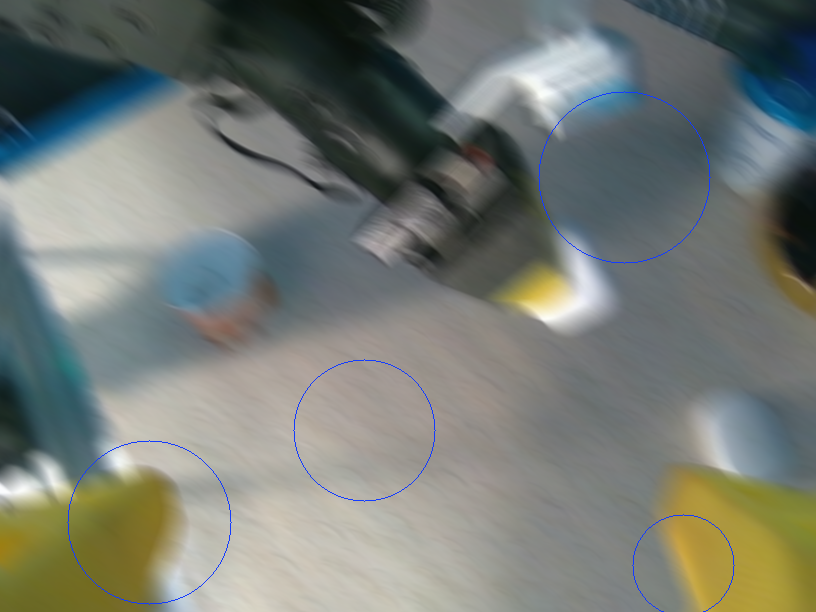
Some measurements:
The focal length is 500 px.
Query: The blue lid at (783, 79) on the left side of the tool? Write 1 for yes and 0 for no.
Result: 0
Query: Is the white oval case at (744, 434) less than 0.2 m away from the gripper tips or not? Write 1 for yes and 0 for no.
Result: 0
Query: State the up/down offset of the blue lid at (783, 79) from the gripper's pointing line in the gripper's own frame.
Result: Just 0.064 m up.
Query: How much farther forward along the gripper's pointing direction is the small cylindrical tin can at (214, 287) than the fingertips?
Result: The small cylindrical tin can at (214, 287) is 0.274 m ahead.
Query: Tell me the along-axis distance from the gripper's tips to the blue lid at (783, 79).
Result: 0.330 m or so.
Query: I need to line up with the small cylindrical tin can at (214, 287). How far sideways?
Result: 0.149 m left to line up with the small cylindrical tin can at (214, 287).
